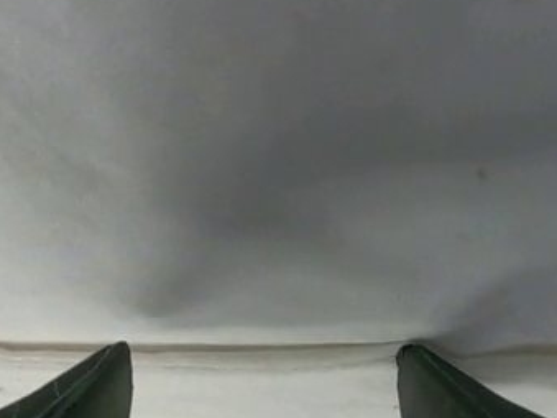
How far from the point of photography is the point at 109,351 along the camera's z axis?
13.2cm

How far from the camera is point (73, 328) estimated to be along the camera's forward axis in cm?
16.8

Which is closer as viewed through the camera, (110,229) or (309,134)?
(309,134)

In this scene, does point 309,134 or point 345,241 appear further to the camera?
point 345,241

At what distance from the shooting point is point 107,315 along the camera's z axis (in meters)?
0.155

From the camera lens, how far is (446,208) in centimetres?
9.8

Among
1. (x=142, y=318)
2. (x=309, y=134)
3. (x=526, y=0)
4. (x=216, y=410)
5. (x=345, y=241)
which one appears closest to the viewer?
(x=526, y=0)

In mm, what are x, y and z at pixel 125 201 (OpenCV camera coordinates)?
(-26, -1, 111)

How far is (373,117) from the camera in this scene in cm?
8.6

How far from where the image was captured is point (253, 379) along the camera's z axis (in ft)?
0.573

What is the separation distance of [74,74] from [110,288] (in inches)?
2.61

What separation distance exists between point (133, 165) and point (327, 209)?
0.102 feet

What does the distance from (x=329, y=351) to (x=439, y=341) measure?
0.086 ft

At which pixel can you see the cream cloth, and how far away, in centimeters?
(258, 117), 8.9 centimeters

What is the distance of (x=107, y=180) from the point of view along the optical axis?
106 mm

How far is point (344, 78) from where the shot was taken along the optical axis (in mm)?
81

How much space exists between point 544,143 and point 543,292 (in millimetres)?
39

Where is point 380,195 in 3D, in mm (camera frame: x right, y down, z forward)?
(15, -2, 98)
